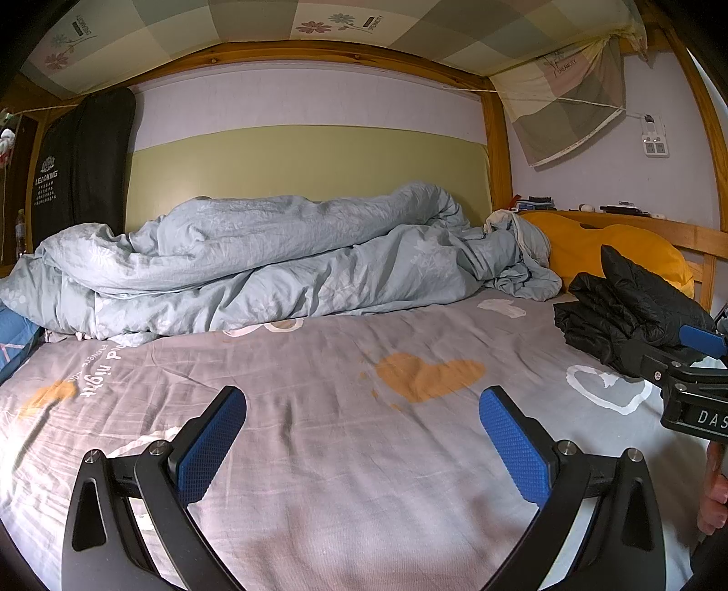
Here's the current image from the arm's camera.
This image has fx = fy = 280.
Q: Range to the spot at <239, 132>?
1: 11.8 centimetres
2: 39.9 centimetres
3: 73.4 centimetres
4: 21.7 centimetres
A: 3: 73.4 centimetres
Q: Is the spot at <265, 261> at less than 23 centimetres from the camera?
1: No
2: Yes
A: 1: No
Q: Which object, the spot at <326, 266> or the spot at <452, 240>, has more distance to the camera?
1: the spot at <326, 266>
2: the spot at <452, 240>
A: 2: the spot at <452, 240>
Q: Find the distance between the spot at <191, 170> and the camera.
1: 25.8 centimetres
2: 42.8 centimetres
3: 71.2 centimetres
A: 3: 71.2 centimetres
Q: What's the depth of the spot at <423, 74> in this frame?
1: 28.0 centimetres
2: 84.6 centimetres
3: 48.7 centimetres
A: 2: 84.6 centimetres
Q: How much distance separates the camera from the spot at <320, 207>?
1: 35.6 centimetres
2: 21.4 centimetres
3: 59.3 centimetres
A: 3: 59.3 centimetres
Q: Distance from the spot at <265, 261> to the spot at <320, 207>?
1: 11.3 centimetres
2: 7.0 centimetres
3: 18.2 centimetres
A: 3: 18.2 centimetres
